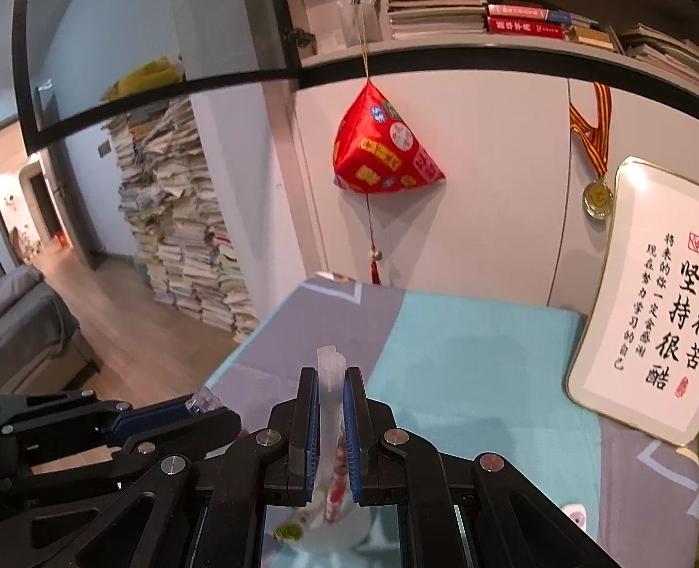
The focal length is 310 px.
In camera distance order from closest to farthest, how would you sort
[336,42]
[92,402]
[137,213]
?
1. [92,402]
2. [336,42]
3. [137,213]

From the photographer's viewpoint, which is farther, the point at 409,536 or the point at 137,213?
the point at 137,213

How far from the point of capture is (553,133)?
0.385 m

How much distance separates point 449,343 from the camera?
0.341m

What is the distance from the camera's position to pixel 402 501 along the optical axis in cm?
6.3

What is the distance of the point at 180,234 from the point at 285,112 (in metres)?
0.750

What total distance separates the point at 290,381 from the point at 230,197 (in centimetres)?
53.8

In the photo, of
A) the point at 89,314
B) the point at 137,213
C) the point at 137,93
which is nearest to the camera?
the point at 137,93

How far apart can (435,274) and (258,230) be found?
41.7cm

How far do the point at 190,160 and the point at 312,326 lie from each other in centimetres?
73.6

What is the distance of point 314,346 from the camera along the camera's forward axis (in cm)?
36.7

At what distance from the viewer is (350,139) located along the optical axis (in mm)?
426

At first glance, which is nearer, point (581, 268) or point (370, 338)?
point (370, 338)

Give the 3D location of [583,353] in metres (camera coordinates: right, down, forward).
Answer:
(0.226, 0.063, 0.232)

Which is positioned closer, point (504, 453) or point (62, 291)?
point (504, 453)

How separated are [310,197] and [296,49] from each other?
0.336 m

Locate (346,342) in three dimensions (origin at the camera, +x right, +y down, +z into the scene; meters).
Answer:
(-0.004, 0.070, 0.366)

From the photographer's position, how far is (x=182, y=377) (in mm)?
1035

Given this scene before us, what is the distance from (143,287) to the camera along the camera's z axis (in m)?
1.734

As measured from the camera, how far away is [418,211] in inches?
22.92

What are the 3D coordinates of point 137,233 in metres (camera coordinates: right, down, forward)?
(-1.018, -0.255, 1.241)

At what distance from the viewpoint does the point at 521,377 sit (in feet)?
0.923

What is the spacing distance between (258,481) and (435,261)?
0.607 metres
